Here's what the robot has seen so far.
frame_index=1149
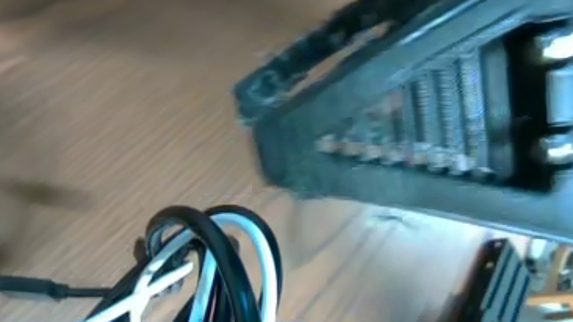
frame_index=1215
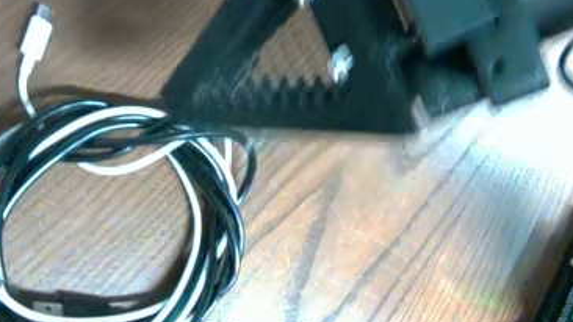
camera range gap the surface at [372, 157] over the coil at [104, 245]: 10.1 cm.
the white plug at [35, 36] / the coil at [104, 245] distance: 10.0 cm.
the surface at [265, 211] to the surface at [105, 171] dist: 9.0 cm.
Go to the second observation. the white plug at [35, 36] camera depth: 22.5 cm.
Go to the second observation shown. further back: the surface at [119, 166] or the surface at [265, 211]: The surface at [265, 211].
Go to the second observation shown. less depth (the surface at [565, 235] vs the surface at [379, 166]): The surface at [379, 166].
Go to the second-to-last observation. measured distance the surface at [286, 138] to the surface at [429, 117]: 3.1 cm.
